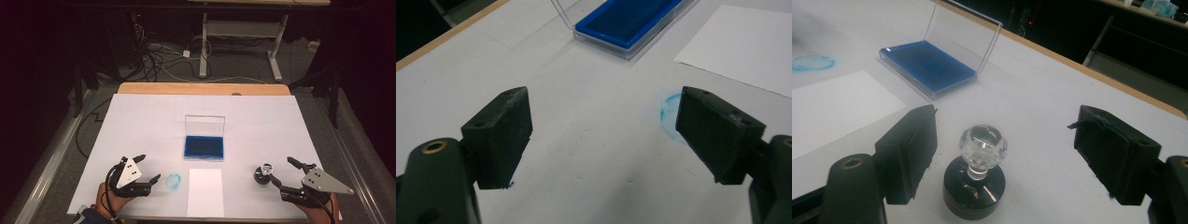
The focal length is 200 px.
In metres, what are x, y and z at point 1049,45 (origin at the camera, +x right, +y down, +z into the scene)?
(0.566, -0.622, 1.918)

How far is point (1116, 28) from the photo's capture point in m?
1.426

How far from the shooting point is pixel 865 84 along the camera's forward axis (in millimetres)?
270

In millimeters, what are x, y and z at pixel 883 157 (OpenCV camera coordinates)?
(-34, 15, 65)

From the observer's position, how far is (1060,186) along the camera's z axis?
0.210 m

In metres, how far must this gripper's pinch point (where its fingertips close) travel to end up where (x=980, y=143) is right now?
0.034

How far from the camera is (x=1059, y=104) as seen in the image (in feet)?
1.084

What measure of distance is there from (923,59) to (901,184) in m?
0.290

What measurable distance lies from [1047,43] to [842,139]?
1.983 meters

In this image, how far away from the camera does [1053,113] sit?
0.307 meters

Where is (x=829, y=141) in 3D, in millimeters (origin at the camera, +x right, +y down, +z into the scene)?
(-155, 30, 195)

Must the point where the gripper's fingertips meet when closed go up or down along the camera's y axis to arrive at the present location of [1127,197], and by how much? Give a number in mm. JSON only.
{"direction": "down", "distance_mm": 24}

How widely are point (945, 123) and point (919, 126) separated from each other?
17.0 cm

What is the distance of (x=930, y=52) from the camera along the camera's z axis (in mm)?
346

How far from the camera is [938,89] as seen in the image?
0.271m

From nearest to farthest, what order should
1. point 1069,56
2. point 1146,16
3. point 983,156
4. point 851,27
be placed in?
point 983,156 → point 851,27 → point 1146,16 → point 1069,56

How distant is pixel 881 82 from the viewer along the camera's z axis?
0.282 metres

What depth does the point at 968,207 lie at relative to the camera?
0.502 feet

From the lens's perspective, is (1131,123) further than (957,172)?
Yes

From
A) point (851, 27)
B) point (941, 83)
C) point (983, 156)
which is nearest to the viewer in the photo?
point (983, 156)

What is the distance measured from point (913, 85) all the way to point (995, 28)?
5.79 inches

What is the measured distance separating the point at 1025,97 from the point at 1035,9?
1.881m

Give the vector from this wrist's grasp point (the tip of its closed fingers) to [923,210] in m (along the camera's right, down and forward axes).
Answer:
(-0.063, 0.074, 0.053)

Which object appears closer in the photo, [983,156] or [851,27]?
[983,156]

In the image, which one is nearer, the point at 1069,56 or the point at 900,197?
the point at 900,197

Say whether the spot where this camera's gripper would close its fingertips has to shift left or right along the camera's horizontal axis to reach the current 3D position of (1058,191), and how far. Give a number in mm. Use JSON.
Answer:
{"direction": "right", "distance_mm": 61}

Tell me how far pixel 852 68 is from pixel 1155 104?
0.562 m
